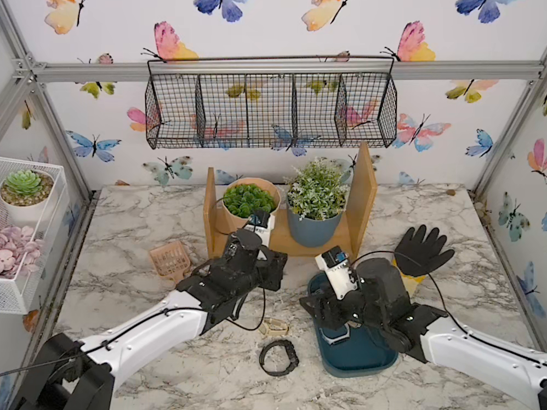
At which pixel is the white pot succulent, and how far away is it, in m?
(23, 194), 0.726 m
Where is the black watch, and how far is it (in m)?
(294, 363), 0.868 m
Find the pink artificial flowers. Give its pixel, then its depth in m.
(10, 250), 0.635 m
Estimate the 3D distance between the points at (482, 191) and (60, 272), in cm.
122.8
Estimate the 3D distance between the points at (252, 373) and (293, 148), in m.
0.62
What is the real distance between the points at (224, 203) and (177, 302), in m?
0.39
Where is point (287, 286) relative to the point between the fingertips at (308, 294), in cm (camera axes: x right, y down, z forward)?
-3.4, 0.6, 16.2
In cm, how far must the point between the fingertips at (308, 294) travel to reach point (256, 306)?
18.2
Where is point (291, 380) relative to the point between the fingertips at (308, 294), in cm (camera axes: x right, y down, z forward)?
-3.4, 18.7, 2.3
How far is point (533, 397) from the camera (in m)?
0.47
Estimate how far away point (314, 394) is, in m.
0.86
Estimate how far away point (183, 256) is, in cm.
107.1
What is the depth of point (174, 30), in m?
0.91
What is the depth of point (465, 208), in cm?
119.3
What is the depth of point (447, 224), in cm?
115.6
